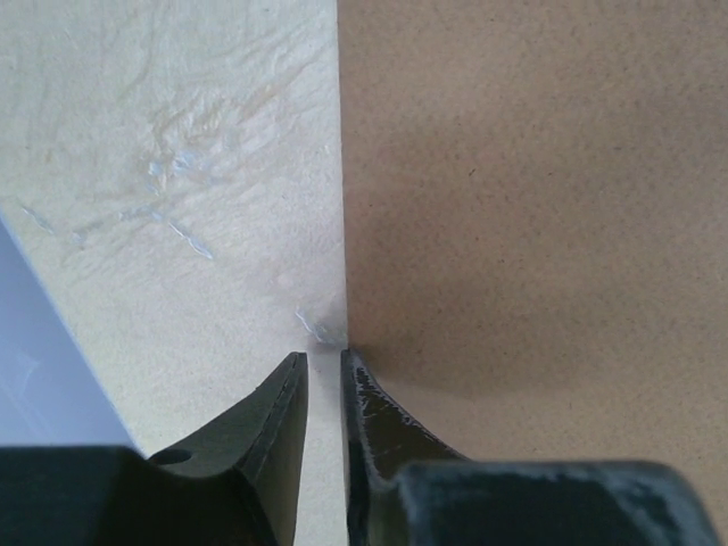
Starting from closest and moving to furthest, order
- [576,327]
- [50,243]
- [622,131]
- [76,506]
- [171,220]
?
1. [76,506]
2. [622,131]
3. [576,327]
4. [171,220]
5. [50,243]

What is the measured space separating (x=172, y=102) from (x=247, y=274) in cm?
5.4

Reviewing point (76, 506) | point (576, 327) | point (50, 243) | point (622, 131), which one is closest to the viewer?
point (76, 506)

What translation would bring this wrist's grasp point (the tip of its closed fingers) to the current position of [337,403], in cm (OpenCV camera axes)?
(0.3, 1.7, 1.4)

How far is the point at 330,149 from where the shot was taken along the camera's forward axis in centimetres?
12.7

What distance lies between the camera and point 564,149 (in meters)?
0.11

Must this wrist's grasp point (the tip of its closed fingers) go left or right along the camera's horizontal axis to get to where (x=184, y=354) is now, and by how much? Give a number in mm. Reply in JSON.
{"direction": "left", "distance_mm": 53}

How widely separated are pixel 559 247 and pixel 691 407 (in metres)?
0.06

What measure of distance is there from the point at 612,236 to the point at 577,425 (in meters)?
0.06

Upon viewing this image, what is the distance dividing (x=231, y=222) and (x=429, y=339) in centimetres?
6.8

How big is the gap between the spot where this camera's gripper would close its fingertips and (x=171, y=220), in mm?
65

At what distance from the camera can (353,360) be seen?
130 millimetres

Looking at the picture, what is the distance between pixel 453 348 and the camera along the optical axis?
5.47 inches

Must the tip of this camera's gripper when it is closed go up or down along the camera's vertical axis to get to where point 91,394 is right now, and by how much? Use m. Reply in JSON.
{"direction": "down", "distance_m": 0.026}

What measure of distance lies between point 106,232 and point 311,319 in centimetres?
7.7

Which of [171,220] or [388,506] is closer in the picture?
[388,506]

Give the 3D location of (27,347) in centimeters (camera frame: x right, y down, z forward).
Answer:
(-14.5, 3.2, 20.4)

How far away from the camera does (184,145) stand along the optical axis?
139 millimetres

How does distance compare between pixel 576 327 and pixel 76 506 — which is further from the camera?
pixel 576 327

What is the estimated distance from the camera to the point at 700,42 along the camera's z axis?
9.6 cm

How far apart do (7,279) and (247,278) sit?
0.11 m

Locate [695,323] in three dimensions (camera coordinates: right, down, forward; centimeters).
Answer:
(8.0, 1.2, 12.0)

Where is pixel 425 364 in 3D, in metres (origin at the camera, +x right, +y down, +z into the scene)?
(0.018, 0.027, 0.144)

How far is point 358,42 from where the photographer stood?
115mm

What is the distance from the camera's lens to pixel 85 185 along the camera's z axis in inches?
6.17

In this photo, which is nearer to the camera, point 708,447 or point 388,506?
point 388,506

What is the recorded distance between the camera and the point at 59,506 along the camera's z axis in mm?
30
